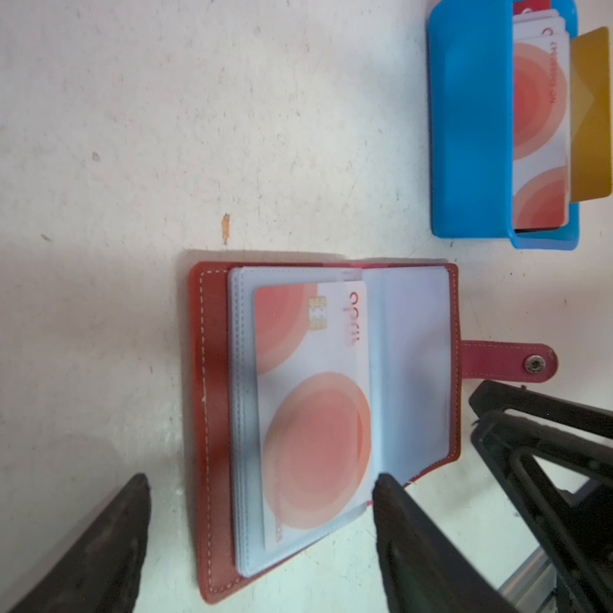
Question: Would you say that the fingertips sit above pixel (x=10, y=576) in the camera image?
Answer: Yes.

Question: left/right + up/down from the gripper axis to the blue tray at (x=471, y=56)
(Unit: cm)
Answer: Right by 10.0 cm, then up by 11.1 cm.

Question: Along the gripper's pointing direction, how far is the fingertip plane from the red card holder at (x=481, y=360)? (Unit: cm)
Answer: Around 9.8 cm.

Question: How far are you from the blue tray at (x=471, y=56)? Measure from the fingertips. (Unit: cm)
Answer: Around 19.7 cm.

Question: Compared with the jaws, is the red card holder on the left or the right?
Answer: Right.

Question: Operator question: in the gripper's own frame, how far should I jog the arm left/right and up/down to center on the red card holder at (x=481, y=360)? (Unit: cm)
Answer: Right by 12.7 cm, then down by 2.9 cm.

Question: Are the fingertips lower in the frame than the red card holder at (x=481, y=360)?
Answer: Yes.

